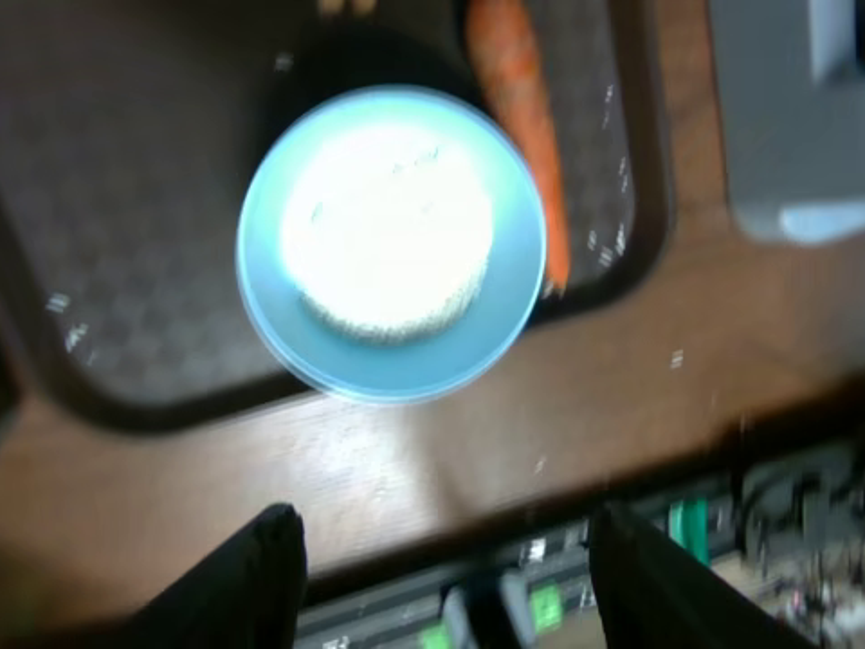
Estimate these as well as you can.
The photo shows the bowl seen at <408, 372>, relative to the black tray seen at <96, 110>, on the right.
Sliding the black tray seen at <96, 110> over to the bowl seen at <408, 372> would move it in the image in this vertical direction: down.
